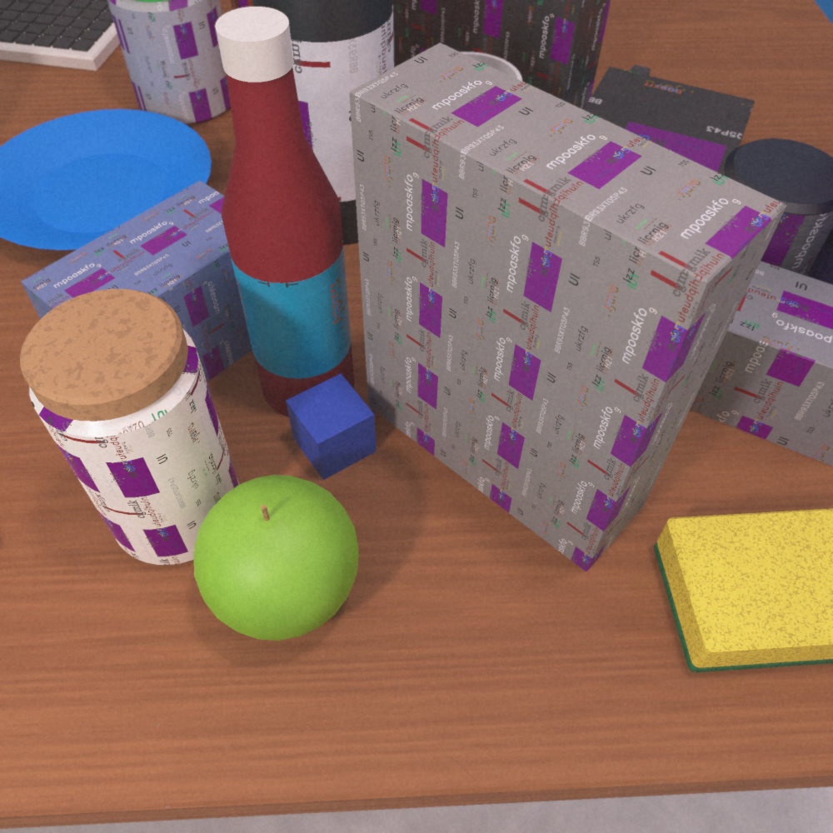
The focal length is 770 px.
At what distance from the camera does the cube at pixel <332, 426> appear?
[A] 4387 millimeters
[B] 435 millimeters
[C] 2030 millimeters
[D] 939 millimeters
B

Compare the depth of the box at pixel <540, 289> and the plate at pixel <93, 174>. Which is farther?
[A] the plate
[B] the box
A

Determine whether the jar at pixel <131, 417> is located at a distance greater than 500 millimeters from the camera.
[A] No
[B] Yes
A

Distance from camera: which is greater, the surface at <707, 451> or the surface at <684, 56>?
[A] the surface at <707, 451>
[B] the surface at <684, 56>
B

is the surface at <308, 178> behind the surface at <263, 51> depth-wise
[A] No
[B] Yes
B

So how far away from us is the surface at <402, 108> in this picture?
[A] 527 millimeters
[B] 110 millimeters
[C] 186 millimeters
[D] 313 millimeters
D

